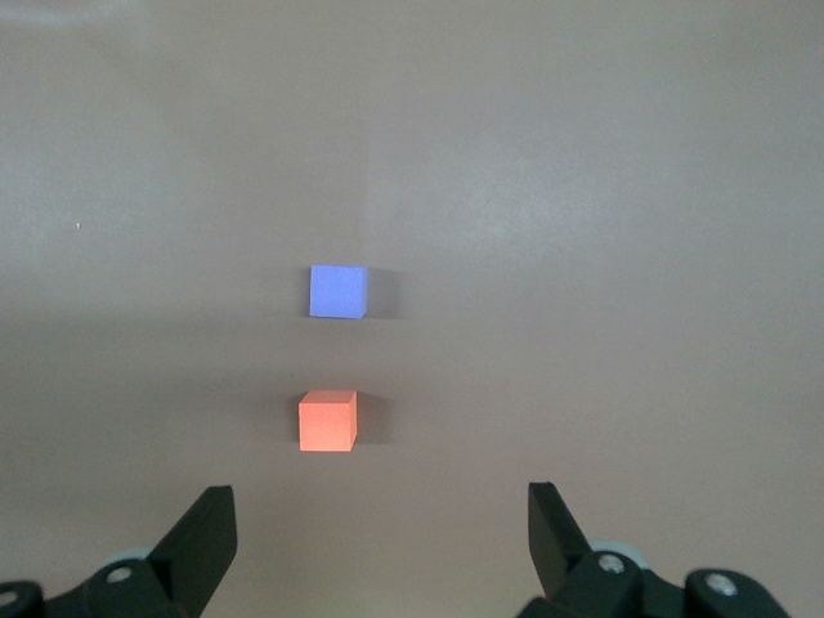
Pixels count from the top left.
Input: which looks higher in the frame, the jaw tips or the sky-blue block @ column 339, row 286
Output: The sky-blue block @ column 339, row 286 is higher in the frame.
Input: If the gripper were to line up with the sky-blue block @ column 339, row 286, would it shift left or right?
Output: From what I can see, left.
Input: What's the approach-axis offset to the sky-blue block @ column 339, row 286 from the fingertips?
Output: Roughly 424 mm.
